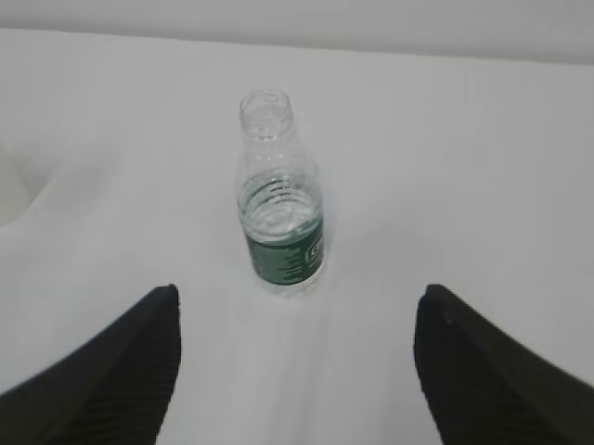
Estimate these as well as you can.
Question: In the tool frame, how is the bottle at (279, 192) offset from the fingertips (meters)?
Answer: Left 0.007m, down 0.040m and forward 0.171m.

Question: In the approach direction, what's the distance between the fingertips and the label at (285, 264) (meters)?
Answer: Approx. 0.182m.

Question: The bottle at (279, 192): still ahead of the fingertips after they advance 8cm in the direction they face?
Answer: Yep

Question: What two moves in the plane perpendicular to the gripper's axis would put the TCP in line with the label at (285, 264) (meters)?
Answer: Left 0.004m and down 0.101m.

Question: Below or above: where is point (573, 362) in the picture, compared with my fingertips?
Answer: Below.

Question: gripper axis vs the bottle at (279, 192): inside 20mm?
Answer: Nope

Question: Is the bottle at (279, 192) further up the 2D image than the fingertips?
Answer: Yep.

